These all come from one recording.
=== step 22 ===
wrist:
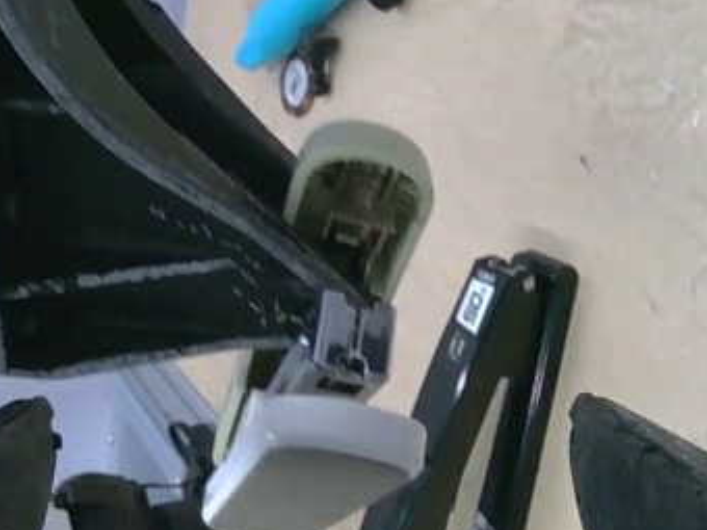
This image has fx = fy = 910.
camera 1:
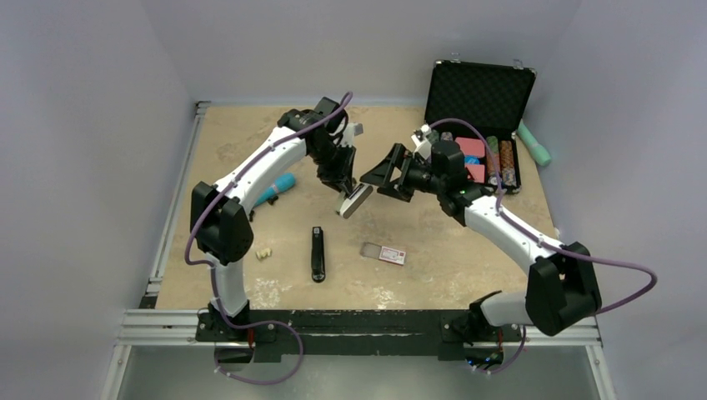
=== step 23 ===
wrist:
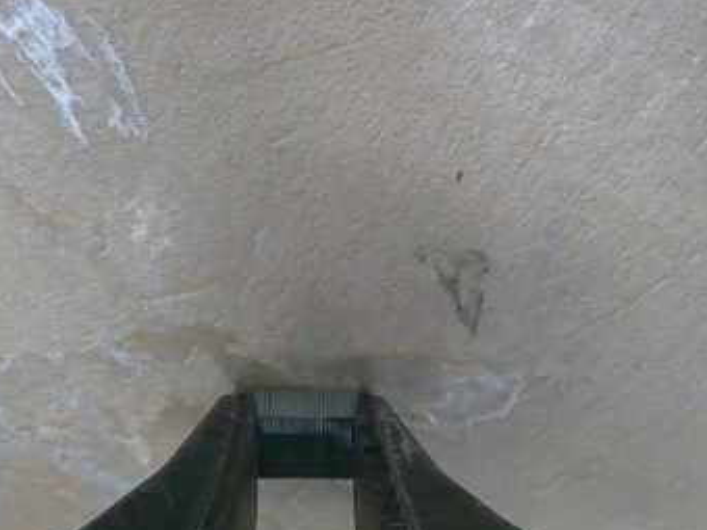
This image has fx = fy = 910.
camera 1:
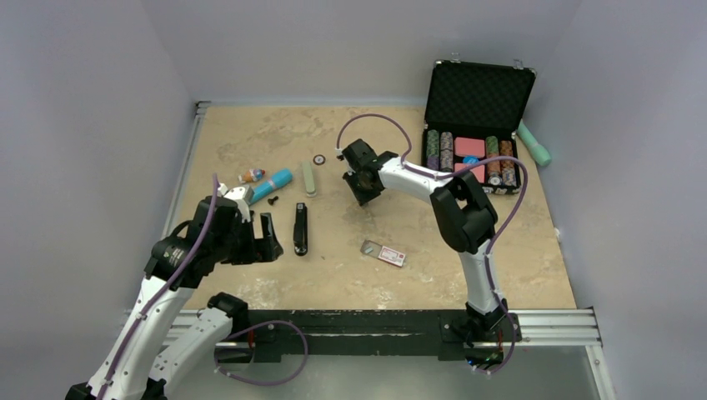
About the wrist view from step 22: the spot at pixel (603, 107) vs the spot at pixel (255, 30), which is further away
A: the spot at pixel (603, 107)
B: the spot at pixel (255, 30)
B
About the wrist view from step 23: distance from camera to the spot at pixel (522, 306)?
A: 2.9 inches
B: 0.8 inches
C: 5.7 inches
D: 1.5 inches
C
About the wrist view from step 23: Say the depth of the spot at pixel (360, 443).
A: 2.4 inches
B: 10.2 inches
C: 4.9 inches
C
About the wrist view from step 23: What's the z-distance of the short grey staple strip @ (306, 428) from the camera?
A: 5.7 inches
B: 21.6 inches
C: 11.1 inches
A
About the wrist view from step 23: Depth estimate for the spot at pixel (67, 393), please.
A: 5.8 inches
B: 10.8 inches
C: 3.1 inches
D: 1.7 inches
A
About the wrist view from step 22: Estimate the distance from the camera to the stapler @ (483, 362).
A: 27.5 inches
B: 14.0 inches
B
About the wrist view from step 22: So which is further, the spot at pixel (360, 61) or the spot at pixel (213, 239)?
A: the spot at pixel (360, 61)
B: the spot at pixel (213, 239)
A
